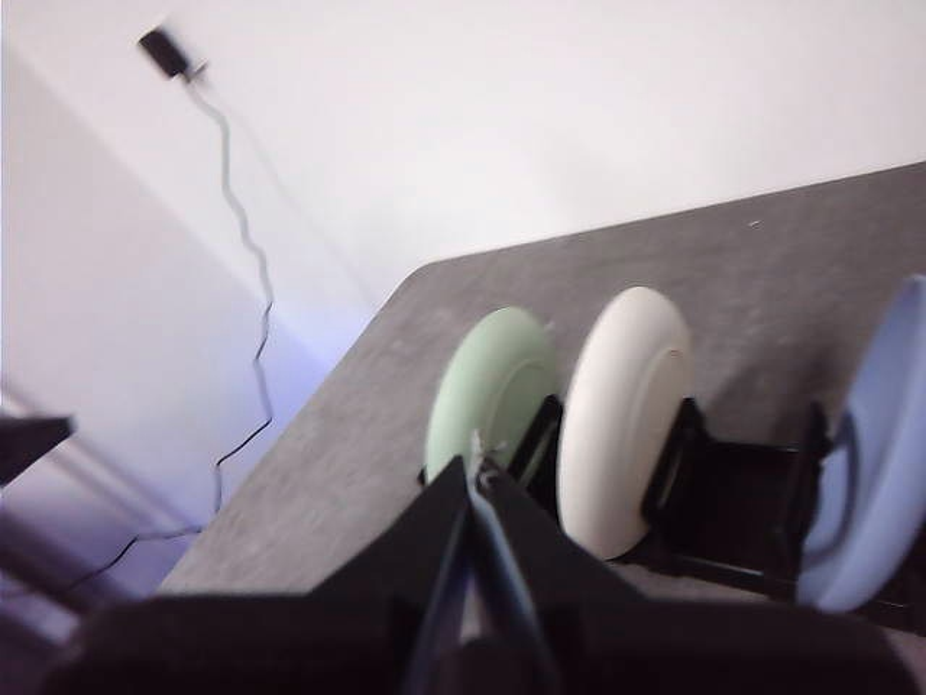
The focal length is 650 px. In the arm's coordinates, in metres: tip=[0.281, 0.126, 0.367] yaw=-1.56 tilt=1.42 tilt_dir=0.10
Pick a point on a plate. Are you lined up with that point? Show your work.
Plate: at (499, 377)
Spot straight below the gripper: below the picture
Gap right in the picture ≈ -0.075 m
Gap up in the picture ≈ 0.327 m
Picture right, in the arm's axes = (cos(yaw), sin(yaw)) = (cos(-1.56), sin(-1.56)) = (0.011, -1.000)
Picture up, in the arm's axes = (-sin(yaw), cos(yaw)) = (1.000, 0.011)
Move = gap right × picture right + gap up × picture up = -0.075 × (0.011, -1.000) + 0.327 × (1.000, 0.011) = (0.326, 0.079) m
Goal = tip + move = (0.281, 0.126) + (0.326, 0.079) = (0.607, 0.205) m
Length of the move = √(0.326² + 0.079²) = 0.335 m
Lined up (within 0.02 m)? 0.335 ≥ 0.02, so no
